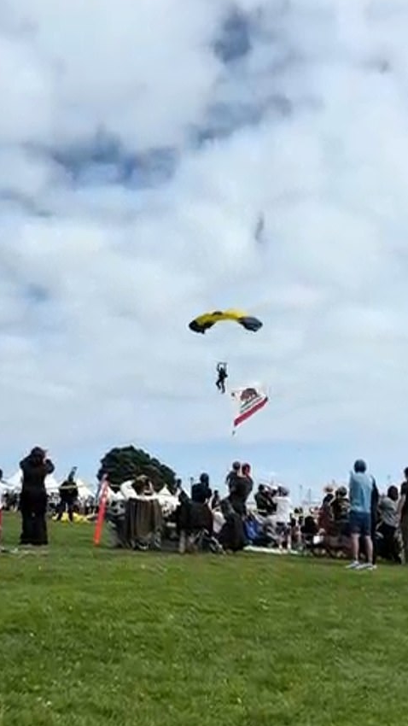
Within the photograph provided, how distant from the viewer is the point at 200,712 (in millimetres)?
9357

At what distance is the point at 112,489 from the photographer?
4142 centimetres

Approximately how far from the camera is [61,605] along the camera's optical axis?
12.0 metres

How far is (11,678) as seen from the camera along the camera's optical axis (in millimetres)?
9497

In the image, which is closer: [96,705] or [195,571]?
[96,705]

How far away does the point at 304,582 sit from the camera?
17.0 meters

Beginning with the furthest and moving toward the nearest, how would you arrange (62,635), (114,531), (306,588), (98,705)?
(114,531) → (306,588) → (62,635) → (98,705)

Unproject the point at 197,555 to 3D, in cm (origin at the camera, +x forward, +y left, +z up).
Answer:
(2123, 12, -361)

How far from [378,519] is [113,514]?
582 centimetres

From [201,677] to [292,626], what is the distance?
2925 millimetres

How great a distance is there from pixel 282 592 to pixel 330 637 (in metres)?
2.81

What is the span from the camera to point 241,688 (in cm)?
1018

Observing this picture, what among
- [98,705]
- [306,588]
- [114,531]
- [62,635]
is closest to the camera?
[98,705]

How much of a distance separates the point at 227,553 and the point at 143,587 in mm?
8567

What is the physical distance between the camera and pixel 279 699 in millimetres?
10094

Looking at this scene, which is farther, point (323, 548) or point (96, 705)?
point (323, 548)

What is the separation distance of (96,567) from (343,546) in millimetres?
9743

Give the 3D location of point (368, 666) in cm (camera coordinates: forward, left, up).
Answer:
(1175, -170, -314)

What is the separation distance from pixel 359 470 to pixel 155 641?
1022cm

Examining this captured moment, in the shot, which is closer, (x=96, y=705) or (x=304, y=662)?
(x=96, y=705)

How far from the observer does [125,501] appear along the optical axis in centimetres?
2254

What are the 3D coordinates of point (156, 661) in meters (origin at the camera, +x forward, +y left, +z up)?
(10.67, 0.45, -2.81)

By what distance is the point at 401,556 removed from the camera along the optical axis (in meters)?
24.4
